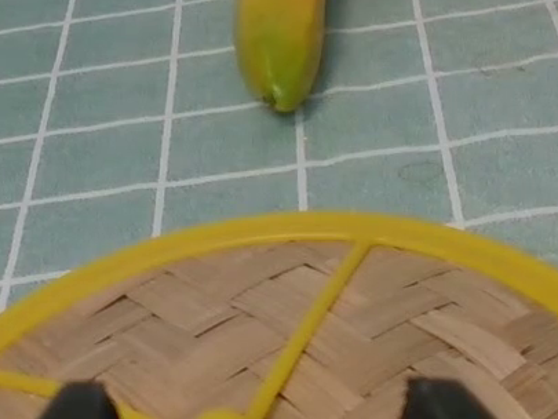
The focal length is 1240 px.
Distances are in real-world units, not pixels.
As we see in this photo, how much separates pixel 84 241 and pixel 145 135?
0.059 m

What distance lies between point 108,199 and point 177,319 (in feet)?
0.312

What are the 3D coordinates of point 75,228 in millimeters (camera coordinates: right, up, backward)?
(-68, -6, -415)

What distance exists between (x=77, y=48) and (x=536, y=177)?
8.20 inches

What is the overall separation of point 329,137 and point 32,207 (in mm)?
106

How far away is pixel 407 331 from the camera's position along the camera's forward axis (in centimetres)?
32.4

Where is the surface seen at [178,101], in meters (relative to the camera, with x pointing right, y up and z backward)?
(-0.038, 0.041, -0.464)

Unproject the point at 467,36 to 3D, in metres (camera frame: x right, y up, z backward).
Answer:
(0.070, 0.064, -0.460)

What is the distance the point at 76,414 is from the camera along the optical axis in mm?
106

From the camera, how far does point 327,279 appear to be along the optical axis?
0.344 meters

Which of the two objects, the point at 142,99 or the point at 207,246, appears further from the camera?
the point at 142,99

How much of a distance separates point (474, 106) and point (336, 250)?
100 millimetres

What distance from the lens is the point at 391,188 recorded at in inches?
15.73

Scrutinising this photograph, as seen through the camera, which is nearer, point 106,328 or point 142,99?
point 106,328

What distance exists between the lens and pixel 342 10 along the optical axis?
49.0 cm

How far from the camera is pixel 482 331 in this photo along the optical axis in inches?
12.59

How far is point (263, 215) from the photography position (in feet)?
1.217

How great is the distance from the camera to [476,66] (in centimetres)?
44.5

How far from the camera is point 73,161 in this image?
445 mm
